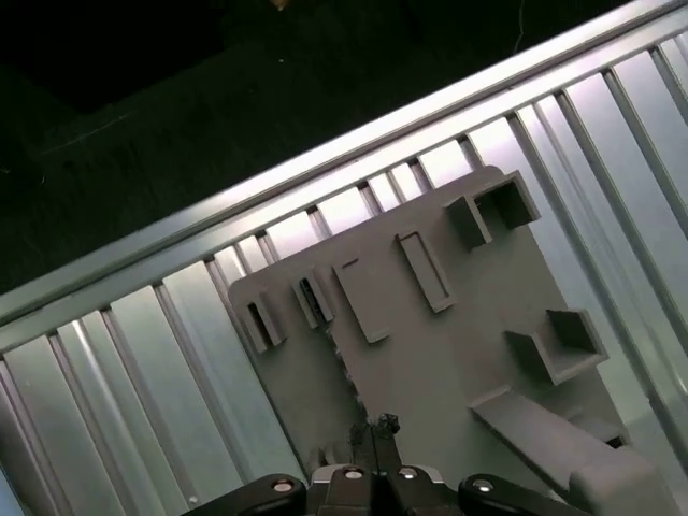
point (59, 360) depth estimate = 289mm
distance camera to point (191, 148) = 1120mm
farther one between point (285, 371) and point (621, 498) = point (285, 371)
point (650, 430) depth (from camera) = 296mm
camera depth of point (119, 262) = 294mm
